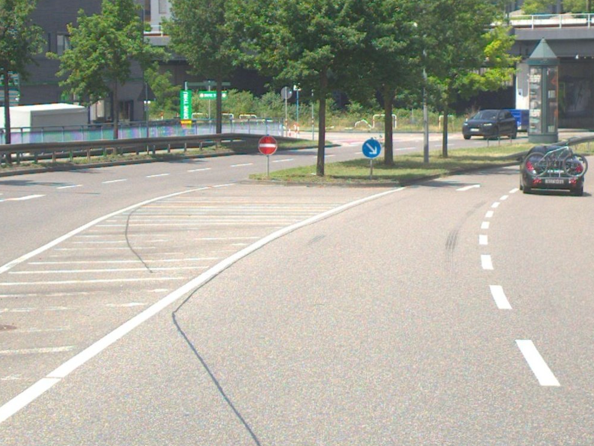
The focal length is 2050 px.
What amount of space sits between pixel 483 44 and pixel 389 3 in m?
12.6

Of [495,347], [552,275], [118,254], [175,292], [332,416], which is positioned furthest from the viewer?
[118,254]

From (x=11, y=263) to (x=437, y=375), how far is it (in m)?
11.3

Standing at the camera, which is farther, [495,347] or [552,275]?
[552,275]

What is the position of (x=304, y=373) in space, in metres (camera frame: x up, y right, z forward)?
(-0.99, 0.05, 13.67)

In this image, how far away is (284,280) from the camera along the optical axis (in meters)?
22.3

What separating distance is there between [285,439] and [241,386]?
7.33 ft

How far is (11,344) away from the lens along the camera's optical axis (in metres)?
15.3

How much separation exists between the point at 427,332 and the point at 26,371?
428 cm

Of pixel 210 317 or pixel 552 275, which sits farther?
pixel 552 275

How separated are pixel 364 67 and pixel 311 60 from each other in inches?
84.1

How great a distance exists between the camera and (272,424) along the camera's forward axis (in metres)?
11.3

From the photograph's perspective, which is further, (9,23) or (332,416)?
(9,23)

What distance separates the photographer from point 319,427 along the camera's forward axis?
11142mm

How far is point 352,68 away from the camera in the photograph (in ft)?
214

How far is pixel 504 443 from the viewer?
10616 millimetres

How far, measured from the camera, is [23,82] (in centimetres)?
6516

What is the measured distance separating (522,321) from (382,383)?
15.7 ft

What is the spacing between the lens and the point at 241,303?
1940 cm

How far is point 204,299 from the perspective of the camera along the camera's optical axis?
1966 cm

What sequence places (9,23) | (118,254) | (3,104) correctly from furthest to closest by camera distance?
1. (3,104)
2. (9,23)
3. (118,254)

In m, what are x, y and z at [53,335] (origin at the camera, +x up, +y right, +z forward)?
(-0.86, -1.88, 15.87)

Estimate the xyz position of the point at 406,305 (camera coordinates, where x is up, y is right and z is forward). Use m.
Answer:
(-0.77, 1.04, 19.38)
